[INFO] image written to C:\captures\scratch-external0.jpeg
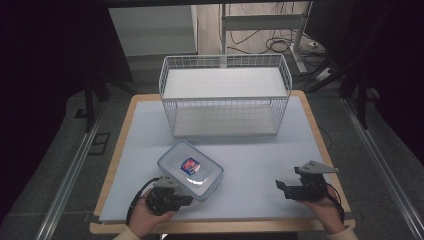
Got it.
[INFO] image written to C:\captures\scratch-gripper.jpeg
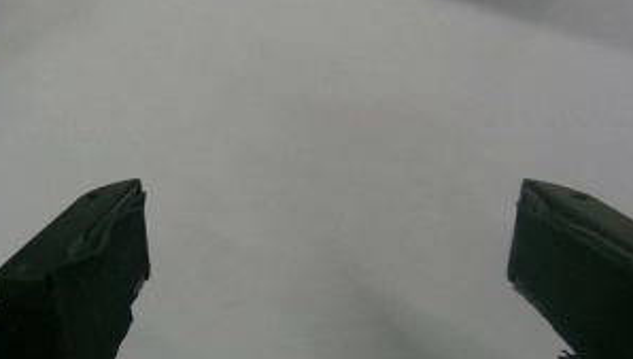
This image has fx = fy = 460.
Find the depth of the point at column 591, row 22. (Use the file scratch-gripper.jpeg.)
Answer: It's 21.1 cm away.
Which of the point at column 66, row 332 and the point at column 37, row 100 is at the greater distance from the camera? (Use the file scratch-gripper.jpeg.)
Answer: The point at column 37, row 100 is the farther one.
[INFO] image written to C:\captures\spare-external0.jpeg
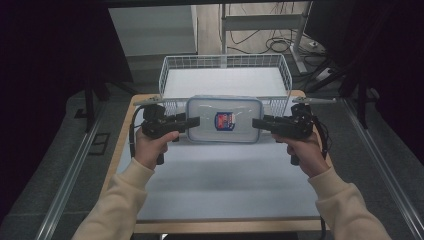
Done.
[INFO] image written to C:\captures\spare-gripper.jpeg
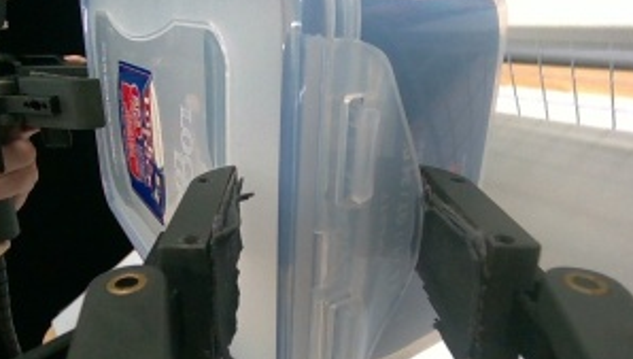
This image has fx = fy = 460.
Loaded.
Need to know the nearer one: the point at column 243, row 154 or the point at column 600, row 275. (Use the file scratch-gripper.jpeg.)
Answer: the point at column 600, row 275
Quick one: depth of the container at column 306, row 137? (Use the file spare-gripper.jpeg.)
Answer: I'd say 8.0 cm.
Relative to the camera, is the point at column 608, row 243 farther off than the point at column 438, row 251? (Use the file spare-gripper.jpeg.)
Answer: Yes
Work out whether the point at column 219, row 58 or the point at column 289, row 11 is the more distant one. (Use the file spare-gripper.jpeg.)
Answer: The point at column 219, row 58 is farther.
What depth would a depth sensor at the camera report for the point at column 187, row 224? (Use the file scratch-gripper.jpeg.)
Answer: 16.1 cm from the camera.
